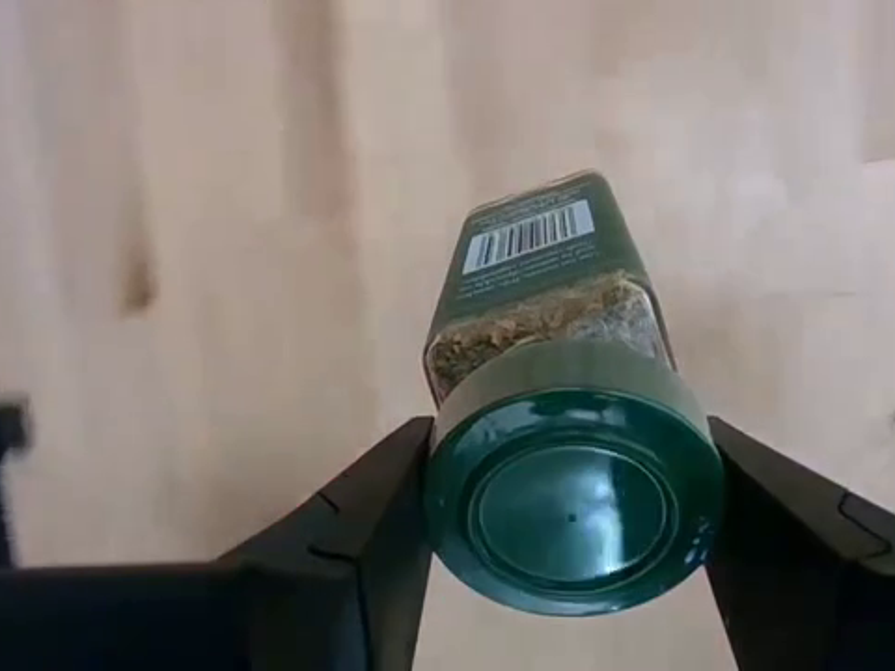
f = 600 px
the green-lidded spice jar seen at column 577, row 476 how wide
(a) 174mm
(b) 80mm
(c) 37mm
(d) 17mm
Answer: c
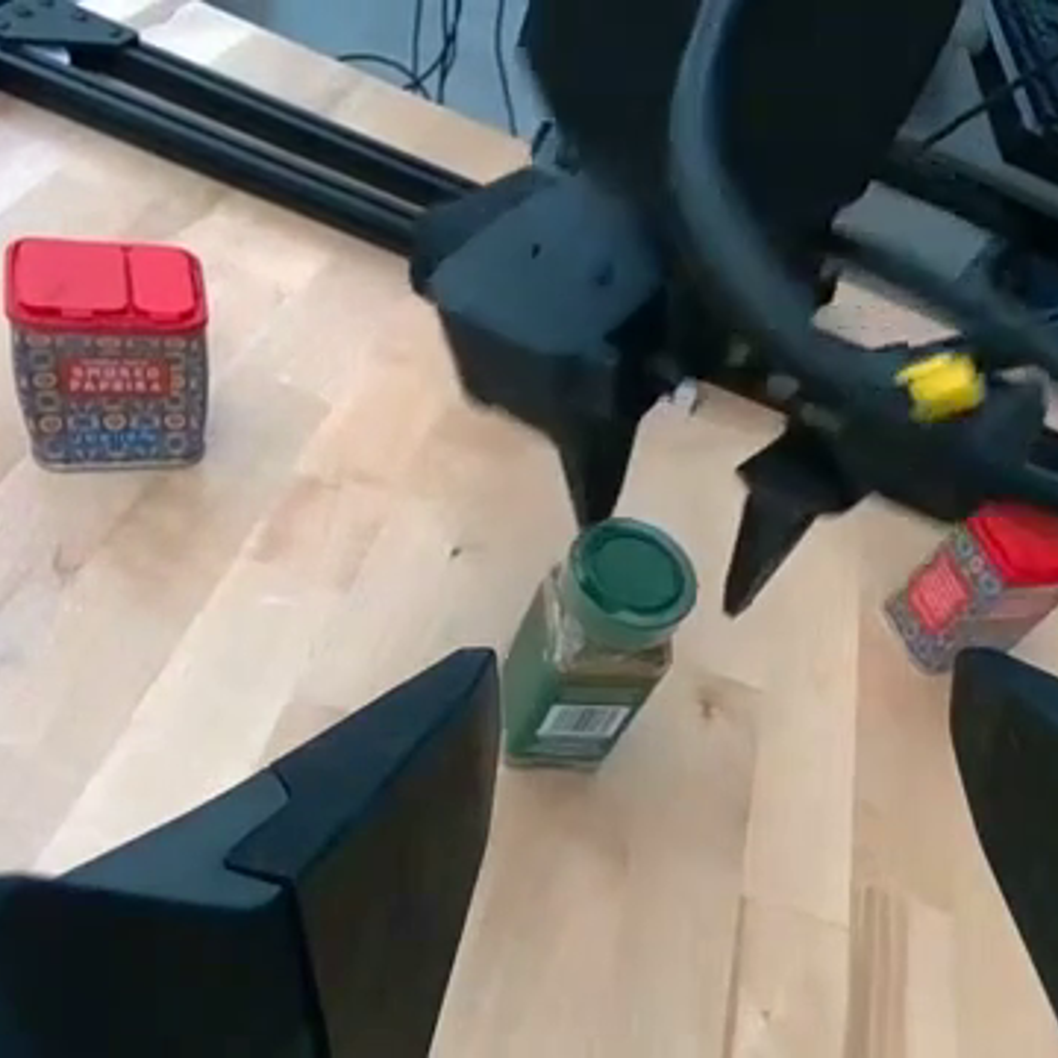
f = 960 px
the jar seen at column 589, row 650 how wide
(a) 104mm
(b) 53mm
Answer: b
